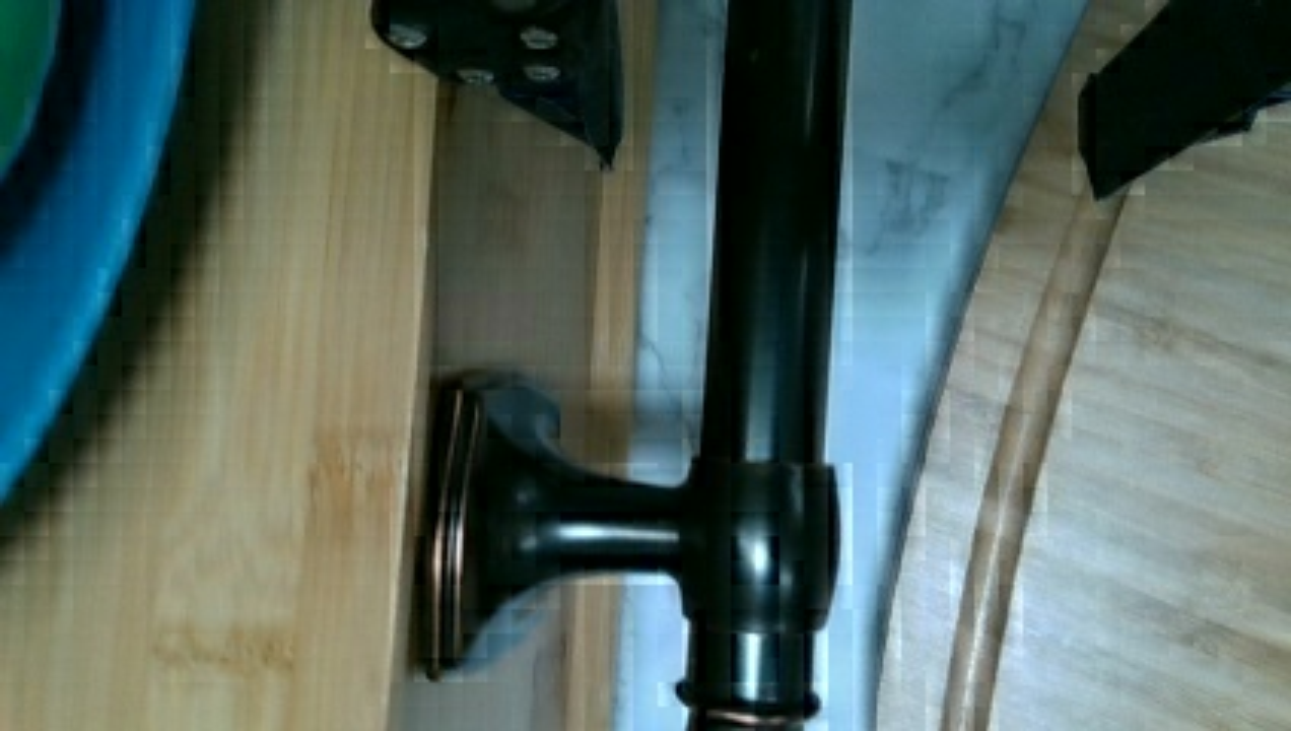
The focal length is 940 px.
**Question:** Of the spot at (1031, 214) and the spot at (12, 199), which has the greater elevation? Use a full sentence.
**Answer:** The one that's higher is the spot at (12, 199).

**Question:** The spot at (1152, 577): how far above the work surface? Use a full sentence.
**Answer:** Measured up from the work surface, the spot at (1152, 577) is at 0.015 m.

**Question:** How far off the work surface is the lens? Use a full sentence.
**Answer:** The lens's height over the work surface is 0.240 m.

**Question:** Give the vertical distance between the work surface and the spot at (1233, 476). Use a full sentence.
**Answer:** Relative to the work surface, the height of the spot at (1233, 476) is 0.016 m.

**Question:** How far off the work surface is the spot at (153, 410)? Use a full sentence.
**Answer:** Relative to the work surface, the height of the spot at (153, 410) is 0.124 m.

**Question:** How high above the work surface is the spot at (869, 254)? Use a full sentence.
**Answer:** Measured up from the work surface, the spot at (869, 254) is at 0.000 m.

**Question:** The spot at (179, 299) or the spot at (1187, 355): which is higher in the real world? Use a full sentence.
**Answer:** Of the spot at (179, 299) and the spot at (1187, 355), the spot at (179, 299) is higher.

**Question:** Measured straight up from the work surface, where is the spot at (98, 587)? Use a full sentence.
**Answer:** Measured up from the work surface, the spot at (98, 587) is at 0.122 m.

